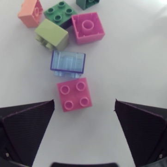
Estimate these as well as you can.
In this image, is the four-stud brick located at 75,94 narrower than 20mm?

No

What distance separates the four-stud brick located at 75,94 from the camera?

105mm

